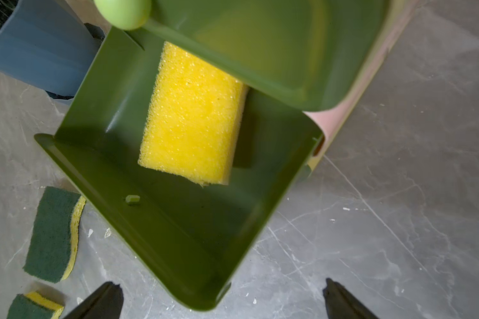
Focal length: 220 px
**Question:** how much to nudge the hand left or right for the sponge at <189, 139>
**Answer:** 2.1 centimetres left, more or less.

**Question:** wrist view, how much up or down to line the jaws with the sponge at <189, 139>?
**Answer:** The sponge at <189, 139> is 3.7 centimetres up.

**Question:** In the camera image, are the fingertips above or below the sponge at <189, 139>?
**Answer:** The fingertips appear below the sponge at <189, 139> in the camera image.

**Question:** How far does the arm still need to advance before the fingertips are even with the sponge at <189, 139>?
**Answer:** Roughly 8.6 centimetres.

